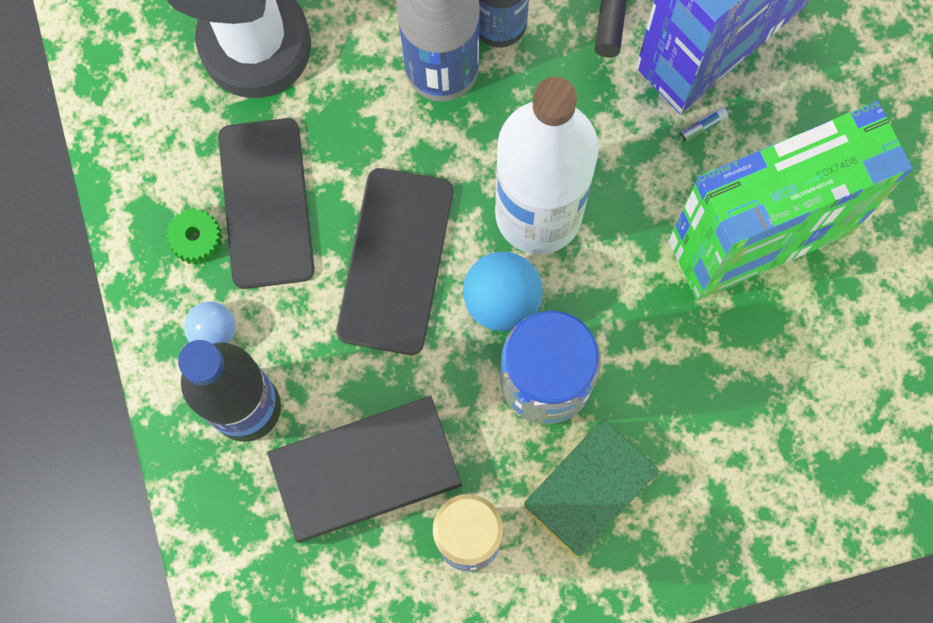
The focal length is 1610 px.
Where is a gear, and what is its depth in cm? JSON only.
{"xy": [191, 226], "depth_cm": 137.7}
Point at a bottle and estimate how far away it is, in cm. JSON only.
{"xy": [228, 389], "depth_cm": 119.3}
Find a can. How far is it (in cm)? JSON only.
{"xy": [468, 532], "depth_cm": 121.0}
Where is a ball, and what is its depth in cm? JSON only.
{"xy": [502, 290], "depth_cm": 131.6}
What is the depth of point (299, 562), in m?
1.34
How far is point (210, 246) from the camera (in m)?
1.37
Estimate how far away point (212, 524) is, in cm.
134.6
